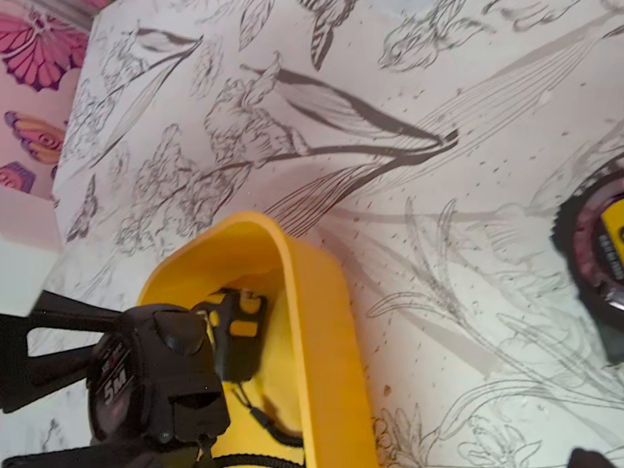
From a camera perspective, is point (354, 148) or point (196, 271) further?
point (196, 271)

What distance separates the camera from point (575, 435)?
0.619 ft

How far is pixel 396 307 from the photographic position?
10.42 inches

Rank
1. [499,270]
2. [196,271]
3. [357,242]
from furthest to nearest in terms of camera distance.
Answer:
[196,271] → [357,242] → [499,270]

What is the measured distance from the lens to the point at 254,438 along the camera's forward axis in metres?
0.319

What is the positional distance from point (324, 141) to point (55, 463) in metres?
0.235

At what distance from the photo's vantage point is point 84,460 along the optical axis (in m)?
0.178

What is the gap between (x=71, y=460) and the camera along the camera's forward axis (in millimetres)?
176

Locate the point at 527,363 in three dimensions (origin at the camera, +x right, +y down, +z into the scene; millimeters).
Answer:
(104, 57, 208)

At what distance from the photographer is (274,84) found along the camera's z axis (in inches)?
15.47

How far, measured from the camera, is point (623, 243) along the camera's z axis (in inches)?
6.20

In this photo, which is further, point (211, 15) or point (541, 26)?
point (211, 15)

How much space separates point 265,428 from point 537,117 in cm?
24.2

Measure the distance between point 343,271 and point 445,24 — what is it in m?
0.162

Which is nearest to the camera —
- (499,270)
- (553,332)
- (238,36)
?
(553,332)

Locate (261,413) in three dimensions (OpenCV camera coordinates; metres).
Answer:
(-0.031, 0.110, 0.309)

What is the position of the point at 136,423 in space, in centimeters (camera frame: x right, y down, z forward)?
(-7.1, 7.3, 20.1)

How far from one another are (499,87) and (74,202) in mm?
579

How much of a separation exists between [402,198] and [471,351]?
3.73 inches

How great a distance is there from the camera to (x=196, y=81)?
0.488 metres

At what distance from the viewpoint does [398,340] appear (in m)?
0.260

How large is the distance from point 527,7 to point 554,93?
5.5cm
